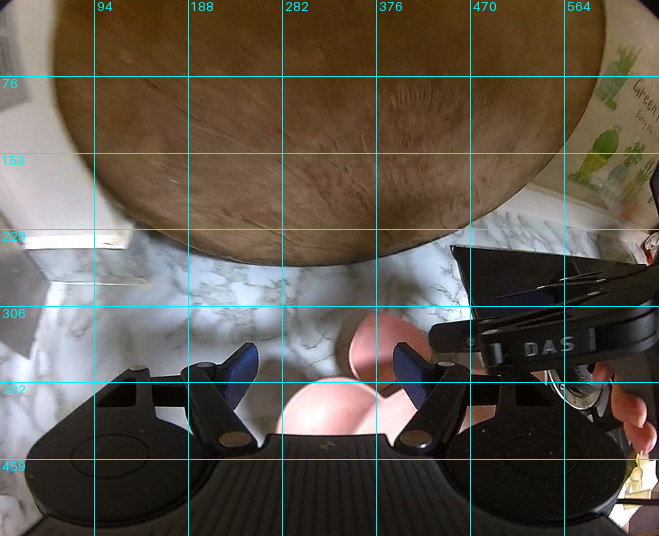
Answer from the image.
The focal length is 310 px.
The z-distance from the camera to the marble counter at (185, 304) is 27 centimetres.
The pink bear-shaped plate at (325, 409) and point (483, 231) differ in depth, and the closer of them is the pink bear-shaped plate at (325, 409).
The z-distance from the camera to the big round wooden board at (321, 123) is 17 centimetres.
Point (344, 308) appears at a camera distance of 30 centimetres.
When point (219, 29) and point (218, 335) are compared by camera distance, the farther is point (218, 335).
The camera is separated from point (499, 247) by 40 centimetres.
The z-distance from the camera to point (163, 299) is 27 centimetres.
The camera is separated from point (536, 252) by 41 centimetres.
